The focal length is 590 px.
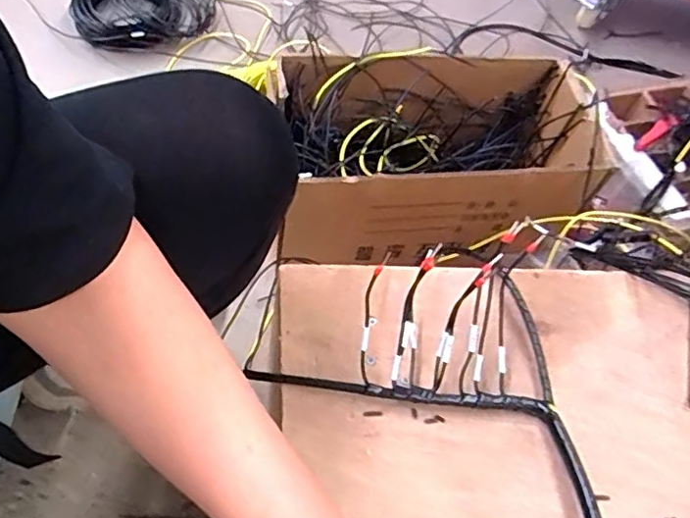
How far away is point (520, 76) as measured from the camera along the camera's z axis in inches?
32.99

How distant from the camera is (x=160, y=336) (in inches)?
11.38

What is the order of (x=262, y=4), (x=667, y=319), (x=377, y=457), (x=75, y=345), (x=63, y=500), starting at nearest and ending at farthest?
(x=75, y=345)
(x=377, y=457)
(x=667, y=319)
(x=63, y=500)
(x=262, y=4)

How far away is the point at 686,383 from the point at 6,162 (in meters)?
0.543

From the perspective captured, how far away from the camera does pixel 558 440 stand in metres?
0.486

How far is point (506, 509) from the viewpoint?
45.3 cm

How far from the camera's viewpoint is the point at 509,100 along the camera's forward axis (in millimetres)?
868

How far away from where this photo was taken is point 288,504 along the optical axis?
11.83 inches

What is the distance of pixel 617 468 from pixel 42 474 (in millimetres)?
607

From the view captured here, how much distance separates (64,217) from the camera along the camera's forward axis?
0.249 meters

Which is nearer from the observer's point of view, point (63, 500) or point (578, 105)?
point (63, 500)

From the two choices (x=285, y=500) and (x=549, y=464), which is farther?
(x=549, y=464)

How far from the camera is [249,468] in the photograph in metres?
0.297

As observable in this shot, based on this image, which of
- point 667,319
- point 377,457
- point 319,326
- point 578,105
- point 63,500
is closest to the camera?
point 377,457

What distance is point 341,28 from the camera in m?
1.186

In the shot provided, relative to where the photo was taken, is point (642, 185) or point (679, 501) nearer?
point (679, 501)

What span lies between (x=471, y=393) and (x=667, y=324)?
205mm

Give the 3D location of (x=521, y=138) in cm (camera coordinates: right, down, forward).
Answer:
(24.0, -16.7, 87.3)

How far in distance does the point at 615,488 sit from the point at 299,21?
1.008 meters

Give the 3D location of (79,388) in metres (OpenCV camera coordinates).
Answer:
(-0.144, 0.070, 0.300)

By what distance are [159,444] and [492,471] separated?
0.910ft

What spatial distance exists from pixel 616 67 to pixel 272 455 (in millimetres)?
1187

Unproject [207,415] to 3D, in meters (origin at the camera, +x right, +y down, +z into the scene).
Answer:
(-0.071, 0.080, 0.291)
